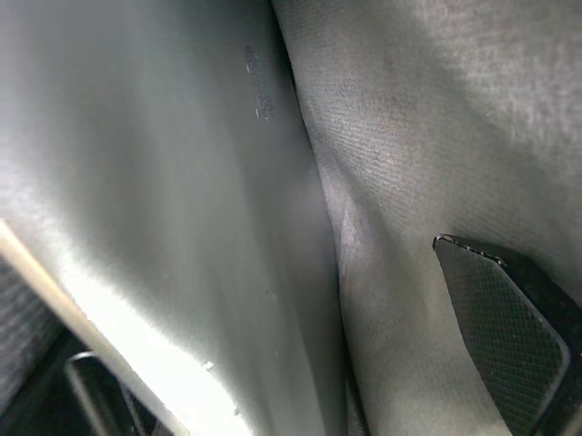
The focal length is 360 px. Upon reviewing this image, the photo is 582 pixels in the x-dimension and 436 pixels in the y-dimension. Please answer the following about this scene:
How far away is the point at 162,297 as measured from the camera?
2.57 inches

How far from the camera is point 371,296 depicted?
0.16 m

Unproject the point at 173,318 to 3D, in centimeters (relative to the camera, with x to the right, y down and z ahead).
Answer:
(-2.2, 1.9, 6.6)

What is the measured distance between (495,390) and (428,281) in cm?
3.9

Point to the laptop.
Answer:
[165,181]

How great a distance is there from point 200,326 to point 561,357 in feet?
0.20

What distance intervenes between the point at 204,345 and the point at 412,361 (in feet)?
0.28

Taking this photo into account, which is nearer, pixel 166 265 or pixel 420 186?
pixel 166 265

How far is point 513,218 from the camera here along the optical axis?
0.08 metres

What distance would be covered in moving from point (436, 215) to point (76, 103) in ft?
0.29

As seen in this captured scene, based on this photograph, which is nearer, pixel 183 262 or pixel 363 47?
pixel 183 262

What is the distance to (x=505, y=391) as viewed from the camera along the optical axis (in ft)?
0.22

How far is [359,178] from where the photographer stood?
133mm

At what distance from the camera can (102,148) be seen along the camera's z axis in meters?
0.07

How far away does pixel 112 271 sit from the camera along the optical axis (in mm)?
63

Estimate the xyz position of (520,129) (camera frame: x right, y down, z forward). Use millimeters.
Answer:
(40, -15, 61)

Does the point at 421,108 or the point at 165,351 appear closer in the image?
the point at 165,351

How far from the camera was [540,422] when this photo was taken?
0.198 ft
